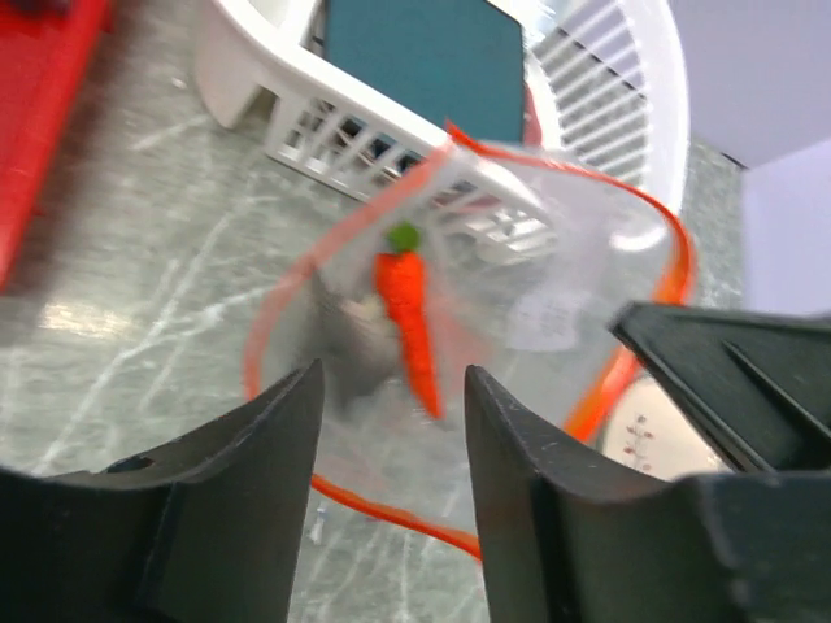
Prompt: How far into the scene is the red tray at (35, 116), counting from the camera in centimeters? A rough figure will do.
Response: ~27 centimetres

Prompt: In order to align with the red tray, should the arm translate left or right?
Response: left

